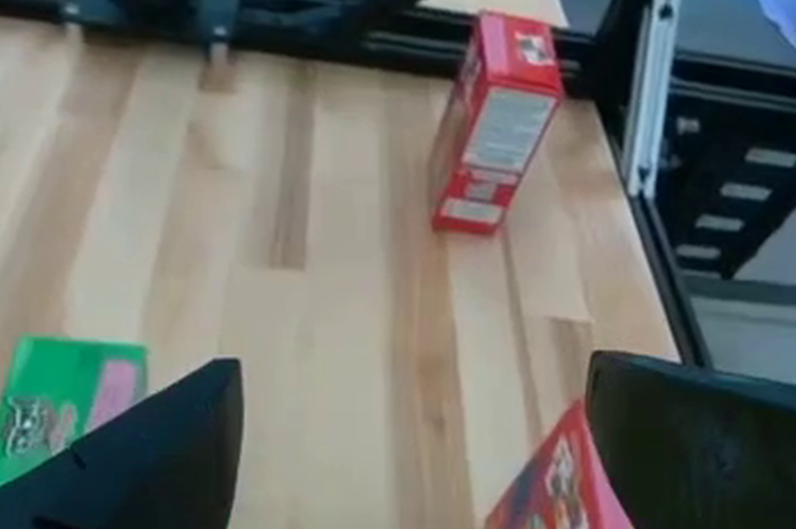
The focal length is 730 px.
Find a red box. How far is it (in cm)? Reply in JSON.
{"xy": [507, 93], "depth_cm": 39.5}
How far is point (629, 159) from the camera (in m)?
0.548
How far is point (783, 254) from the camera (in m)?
2.025
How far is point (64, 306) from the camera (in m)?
0.397
